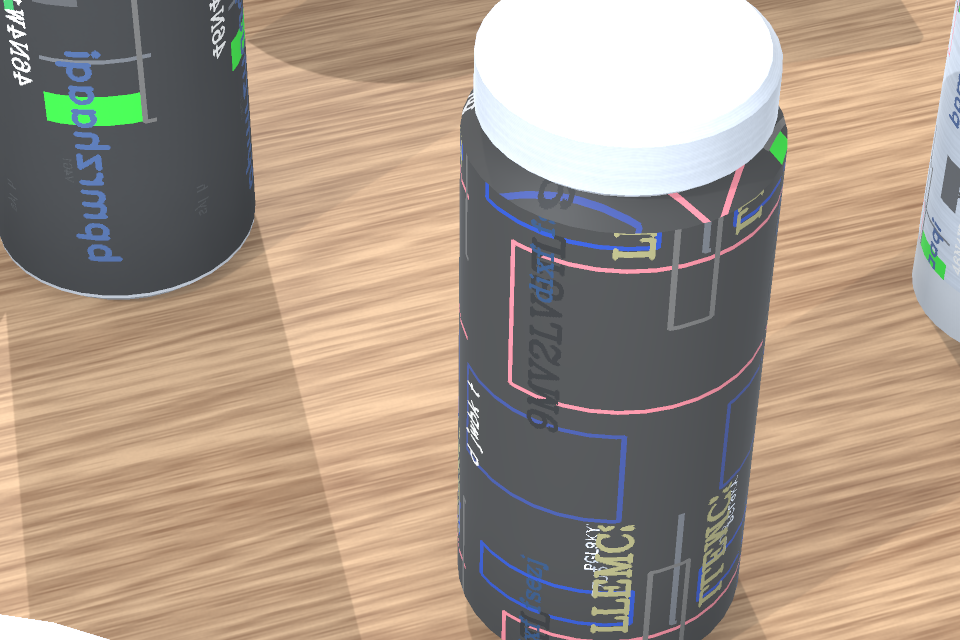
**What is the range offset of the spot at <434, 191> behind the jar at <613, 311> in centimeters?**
19.8 centimeters

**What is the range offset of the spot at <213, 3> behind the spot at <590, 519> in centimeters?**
8.0 centimeters

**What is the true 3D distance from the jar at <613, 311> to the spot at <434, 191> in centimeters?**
20.4 centimeters

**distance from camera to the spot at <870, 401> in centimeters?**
62.9 centimeters

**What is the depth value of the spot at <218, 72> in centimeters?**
62.0 centimeters

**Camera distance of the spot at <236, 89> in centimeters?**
63.2 centimeters

